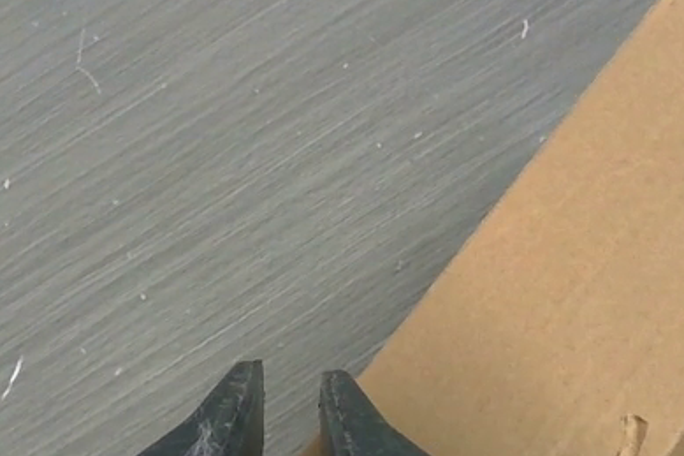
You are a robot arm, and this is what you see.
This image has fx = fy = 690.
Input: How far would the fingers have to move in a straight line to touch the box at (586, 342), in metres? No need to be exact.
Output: 0.06 m
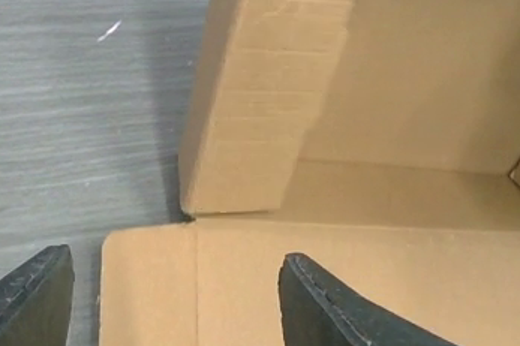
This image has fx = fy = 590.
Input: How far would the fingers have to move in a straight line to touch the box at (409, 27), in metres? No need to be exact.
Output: 0.26 m
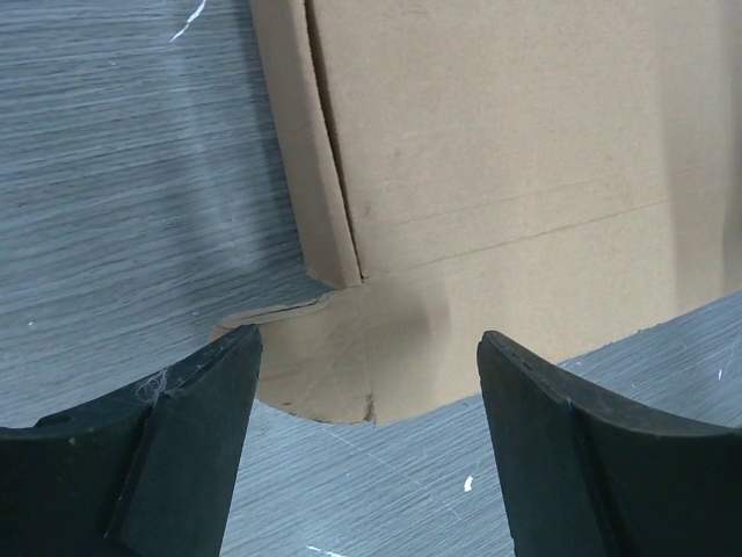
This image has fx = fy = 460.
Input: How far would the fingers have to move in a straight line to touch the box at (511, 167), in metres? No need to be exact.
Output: 0.08 m
